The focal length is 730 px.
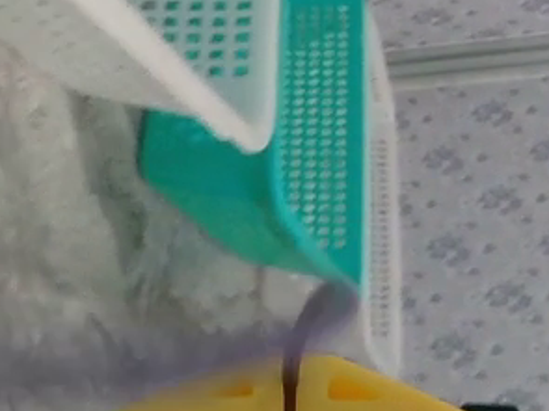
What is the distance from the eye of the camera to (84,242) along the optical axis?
41.0 centimetres

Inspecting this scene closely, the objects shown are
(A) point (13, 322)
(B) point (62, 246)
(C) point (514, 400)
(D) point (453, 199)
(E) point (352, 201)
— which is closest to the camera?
(A) point (13, 322)

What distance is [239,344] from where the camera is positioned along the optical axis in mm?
639

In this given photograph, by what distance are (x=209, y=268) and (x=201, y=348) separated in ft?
0.20

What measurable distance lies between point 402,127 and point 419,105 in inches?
1.49

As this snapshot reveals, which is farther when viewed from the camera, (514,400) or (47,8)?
(514,400)

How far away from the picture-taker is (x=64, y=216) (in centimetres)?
39.2

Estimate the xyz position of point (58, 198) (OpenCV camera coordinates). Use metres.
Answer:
(-0.113, -0.004, 0.386)

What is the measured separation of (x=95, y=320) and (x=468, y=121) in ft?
2.10

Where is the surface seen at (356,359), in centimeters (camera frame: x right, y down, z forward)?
(7.2, 13.4, 66.3)

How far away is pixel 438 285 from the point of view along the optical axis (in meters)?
0.87

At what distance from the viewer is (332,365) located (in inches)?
3.45

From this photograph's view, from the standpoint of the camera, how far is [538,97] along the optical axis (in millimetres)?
910

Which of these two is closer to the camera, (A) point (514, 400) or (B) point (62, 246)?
(B) point (62, 246)

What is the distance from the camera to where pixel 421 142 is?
0.94m

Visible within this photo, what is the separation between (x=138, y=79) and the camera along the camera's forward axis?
12.87 inches

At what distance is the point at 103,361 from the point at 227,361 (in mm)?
198
